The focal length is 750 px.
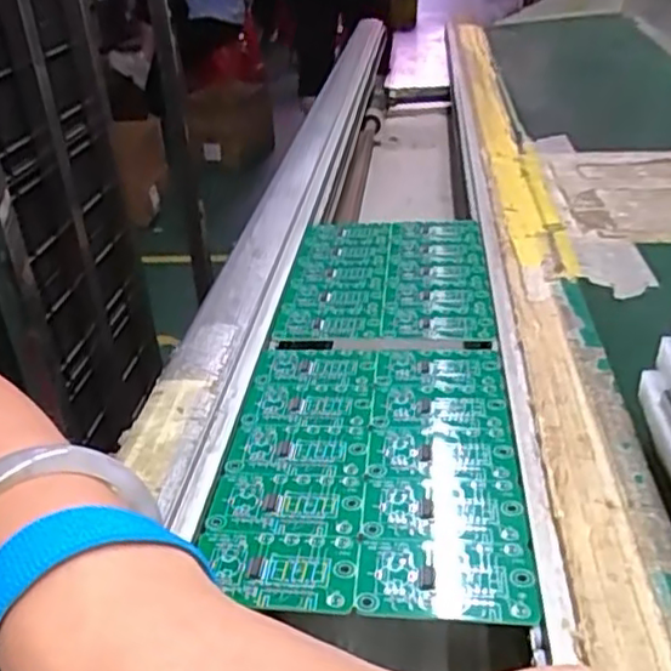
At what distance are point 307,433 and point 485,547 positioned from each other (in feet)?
0.344

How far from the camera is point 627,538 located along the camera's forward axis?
26.5 cm

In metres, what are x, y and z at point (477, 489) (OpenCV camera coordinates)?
(0.057, 0.063, 0.306)

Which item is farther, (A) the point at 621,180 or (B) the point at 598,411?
(A) the point at 621,180

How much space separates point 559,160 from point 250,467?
1.553 ft

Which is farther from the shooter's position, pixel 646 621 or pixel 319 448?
pixel 319 448

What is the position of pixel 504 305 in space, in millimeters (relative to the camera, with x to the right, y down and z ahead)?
(96, -16, 443)

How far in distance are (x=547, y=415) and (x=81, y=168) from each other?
3.006 ft

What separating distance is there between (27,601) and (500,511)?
19.3cm

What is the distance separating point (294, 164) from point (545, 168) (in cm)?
23.5

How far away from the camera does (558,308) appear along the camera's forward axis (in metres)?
0.421

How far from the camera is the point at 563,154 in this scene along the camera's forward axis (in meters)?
0.704

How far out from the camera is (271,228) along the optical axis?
580mm

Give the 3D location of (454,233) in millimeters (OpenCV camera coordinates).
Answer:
(85, -73, 564)

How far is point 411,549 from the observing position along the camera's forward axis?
10.90 inches

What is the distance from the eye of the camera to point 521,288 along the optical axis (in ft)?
1.477

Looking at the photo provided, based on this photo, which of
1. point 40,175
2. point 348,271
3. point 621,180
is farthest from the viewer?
point 40,175

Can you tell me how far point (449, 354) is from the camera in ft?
1.334

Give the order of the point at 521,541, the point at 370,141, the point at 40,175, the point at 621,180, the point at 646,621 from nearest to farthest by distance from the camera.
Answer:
the point at 646,621, the point at 521,541, the point at 621,180, the point at 40,175, the point at 370,141

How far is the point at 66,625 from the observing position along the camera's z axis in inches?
5.77

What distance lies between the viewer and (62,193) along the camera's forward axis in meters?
0.903

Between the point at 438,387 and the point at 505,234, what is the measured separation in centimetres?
19.0

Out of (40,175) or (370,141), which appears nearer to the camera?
(40,175)
